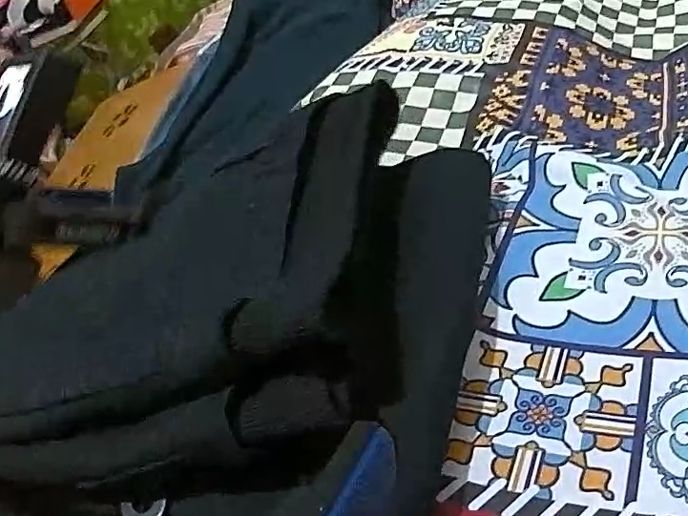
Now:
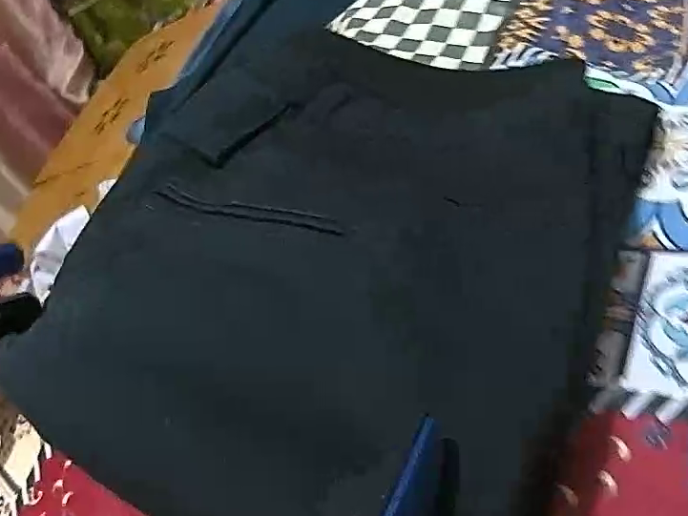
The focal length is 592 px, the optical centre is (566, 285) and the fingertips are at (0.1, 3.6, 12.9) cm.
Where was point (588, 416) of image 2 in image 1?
out of view
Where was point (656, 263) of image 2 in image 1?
[657, 370]
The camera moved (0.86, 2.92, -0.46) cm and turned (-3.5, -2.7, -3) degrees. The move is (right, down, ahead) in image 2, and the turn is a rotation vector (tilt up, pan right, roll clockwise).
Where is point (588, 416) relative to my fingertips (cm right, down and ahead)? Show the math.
In image 1: out of view, so can't triangulate
Depth ≈ 16.8 cm
Right of the camera = (x − centre x) × depth ÷ focal length = (588 − 566) × 16.8 ÷ 592 = 0.6 cm
Down from the camera = (y − centre y) × depth ÷ focal length = (416 − 285) × 16.8 ÷ 592 = 3.7 cm
Offset = (right, down, depth) − fingertips = (0.6, 3.7, 16.8) − (0.1, 3.6, 12.9) = (0.5, 0.1, 3.9) cm
Between the fingers? no
